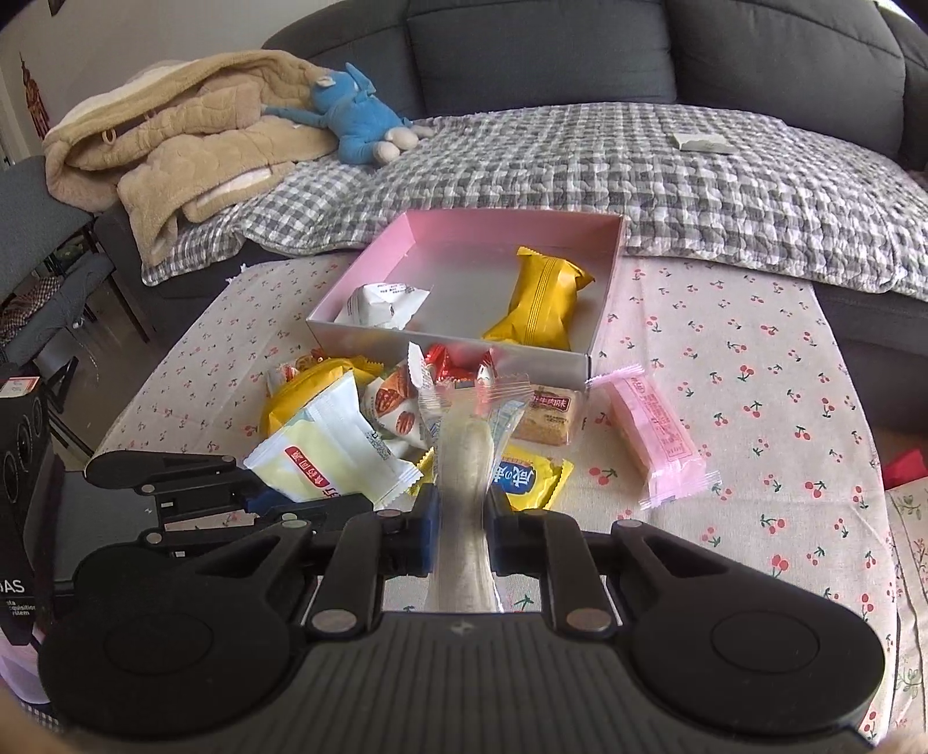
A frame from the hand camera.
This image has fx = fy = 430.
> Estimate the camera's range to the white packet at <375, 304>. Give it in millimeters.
346 millimeters.
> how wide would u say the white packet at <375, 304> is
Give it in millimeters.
63 millimeters.
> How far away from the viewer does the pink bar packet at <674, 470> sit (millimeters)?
222 millimeters.
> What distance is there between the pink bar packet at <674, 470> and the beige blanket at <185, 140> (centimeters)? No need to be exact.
104 centimeters.
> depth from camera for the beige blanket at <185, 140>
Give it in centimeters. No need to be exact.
68 centimeters.
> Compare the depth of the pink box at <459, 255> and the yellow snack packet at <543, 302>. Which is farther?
The pink box.
